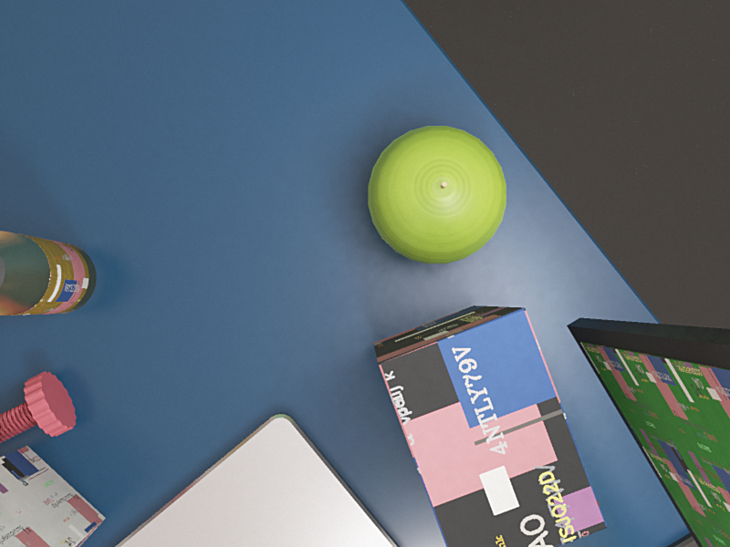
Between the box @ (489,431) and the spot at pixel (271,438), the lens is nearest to the box @ (489,431).
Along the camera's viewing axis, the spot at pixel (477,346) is 36 cm out.
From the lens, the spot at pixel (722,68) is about 142 cm away.
